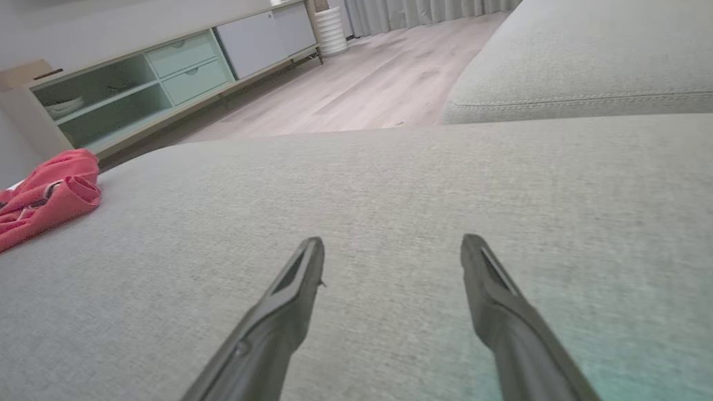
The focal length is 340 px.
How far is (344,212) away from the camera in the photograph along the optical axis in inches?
7.40

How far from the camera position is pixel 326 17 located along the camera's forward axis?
10.047ft

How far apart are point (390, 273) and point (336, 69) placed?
8.766ft

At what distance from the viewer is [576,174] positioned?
0.529 ft

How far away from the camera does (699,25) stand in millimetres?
360

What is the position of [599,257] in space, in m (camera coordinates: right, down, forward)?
(0.087, 0.020, 0.114)

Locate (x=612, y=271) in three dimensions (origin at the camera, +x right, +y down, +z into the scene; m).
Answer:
(0.087, 0.024, 0.107)

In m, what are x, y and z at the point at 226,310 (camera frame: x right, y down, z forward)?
(-0.056, 0.048, 0.150)

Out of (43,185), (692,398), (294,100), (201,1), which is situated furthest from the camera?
(201,1)

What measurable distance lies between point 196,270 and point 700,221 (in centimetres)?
22.5

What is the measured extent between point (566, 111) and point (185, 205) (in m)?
0.390

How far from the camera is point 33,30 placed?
5.642ft

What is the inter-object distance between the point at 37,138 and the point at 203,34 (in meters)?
0.994

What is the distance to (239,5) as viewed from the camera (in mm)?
2644

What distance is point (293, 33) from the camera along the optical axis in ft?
8.801

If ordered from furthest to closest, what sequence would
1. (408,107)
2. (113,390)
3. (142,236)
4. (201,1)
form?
(201,1) → (408,107) → (142,236) → (113,390)

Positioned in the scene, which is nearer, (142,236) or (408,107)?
(142,236)

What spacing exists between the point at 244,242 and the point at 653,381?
181mm

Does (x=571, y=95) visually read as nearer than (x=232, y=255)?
No

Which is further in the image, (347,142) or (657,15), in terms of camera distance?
(657,15)

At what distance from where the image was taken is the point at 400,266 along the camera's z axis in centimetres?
13.9

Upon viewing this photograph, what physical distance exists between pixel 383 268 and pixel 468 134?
0.151 meters

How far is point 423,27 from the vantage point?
10.823 feet
